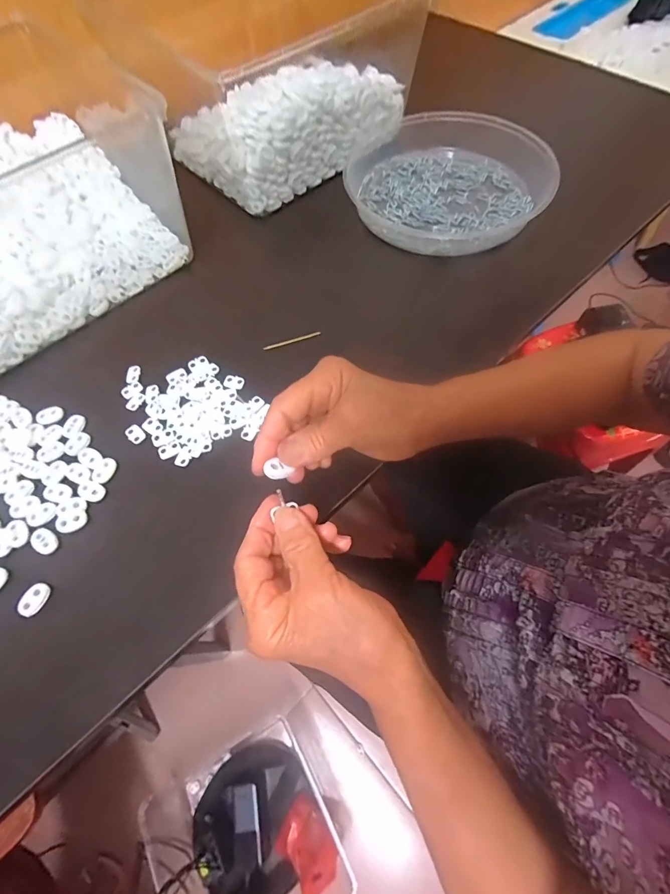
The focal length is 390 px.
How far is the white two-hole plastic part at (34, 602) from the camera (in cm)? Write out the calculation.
Endpoints: (46, 584), (20, 616)
Real size ≈ 3.0 cm
Apparent size = sqrt((46 - 20)^2 + (616 - 584)^2) = 41 px
Distance = focal length * real size / apparent size = 390 * 3.0 / 41 = 28.5 cm
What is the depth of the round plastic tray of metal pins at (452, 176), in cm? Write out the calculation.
Endpoints: (343, 183), (559, 183)
Real size ≈ 25.4 cm
Apparent size = 559 - 343 = 216 px
Distance = focal length * real size / apparent size = 390 * 25.4 / 216 = 45.9 cm
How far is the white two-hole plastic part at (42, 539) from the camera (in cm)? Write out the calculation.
Endpoints: (29, 541), (58, 541)
Real size ≈ 2.3 cm
Apparent size = 58 - 29 = 29 px
Distance = focal length * real size / apparent size = 390 * 2.3 / 29 = 30.9 cm
